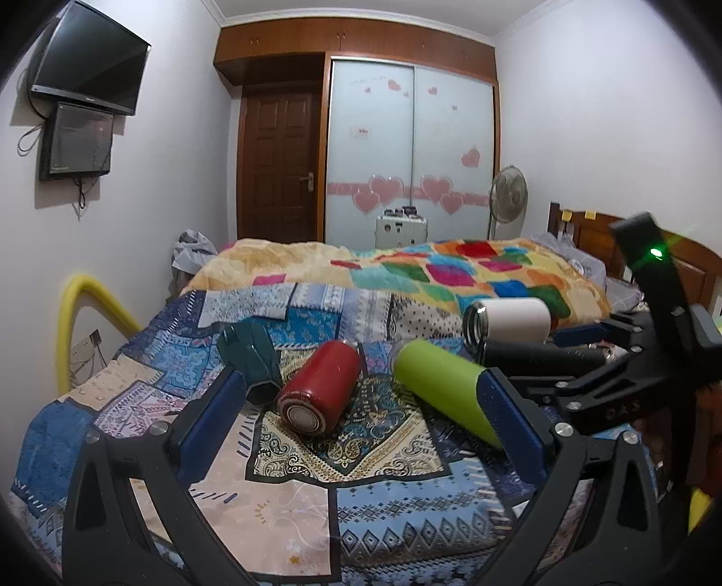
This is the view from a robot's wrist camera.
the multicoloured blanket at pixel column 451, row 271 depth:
922 millimeters
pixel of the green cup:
column 445, row 390
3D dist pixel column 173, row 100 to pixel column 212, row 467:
2056 millimeters
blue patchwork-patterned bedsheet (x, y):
column 397, row 510
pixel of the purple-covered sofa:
no purple-covered sofa visible
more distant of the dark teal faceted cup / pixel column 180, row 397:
pixel column 180, row 397
